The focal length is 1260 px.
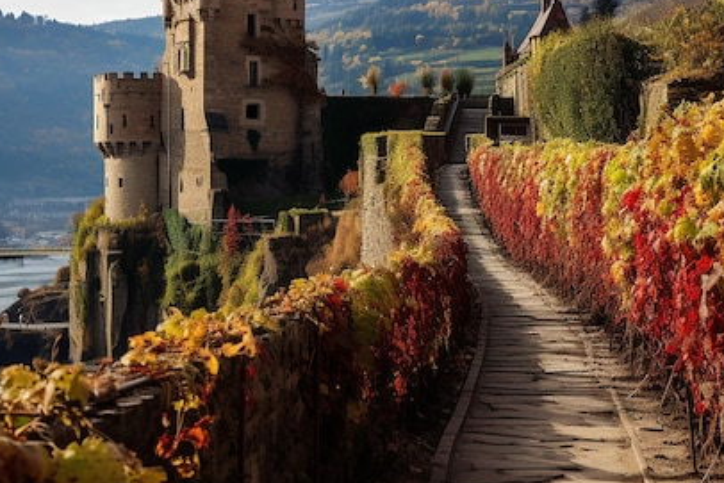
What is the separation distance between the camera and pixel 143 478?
12.1ft

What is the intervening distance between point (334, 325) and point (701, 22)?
13242 millimetres

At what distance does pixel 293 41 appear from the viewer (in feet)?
213

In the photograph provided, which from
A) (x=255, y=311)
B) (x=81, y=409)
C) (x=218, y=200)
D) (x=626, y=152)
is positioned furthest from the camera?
(x=218, y=200)

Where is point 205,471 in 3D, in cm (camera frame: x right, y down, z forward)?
(-61, 90, 495)

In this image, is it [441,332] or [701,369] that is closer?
[701,369]

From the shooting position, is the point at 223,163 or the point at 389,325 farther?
the point at 223,163

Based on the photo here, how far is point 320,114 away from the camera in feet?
218

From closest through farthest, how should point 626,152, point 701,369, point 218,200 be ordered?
1. point 701,369
2. point 626,152
3. point 218,200

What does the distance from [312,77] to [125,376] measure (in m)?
62.6

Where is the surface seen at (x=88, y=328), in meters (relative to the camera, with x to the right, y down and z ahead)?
(-15.07, 4.80, 69.26)

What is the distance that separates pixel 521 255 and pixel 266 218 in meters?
41.0

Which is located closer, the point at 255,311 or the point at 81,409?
the point at 81,409

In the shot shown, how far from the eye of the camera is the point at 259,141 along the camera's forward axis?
2536 inches

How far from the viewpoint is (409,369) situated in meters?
9.76

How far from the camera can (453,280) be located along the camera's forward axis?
13.6m

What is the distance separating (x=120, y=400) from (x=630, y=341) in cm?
816

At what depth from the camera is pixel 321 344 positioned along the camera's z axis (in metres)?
7.11

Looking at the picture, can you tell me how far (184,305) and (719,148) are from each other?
185ft

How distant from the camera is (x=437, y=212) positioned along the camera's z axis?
19827 millimetres

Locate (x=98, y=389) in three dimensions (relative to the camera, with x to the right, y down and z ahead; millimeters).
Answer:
(-850, 478, 4072)

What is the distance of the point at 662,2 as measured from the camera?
3689 centimetres

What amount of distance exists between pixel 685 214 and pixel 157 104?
60.5 m
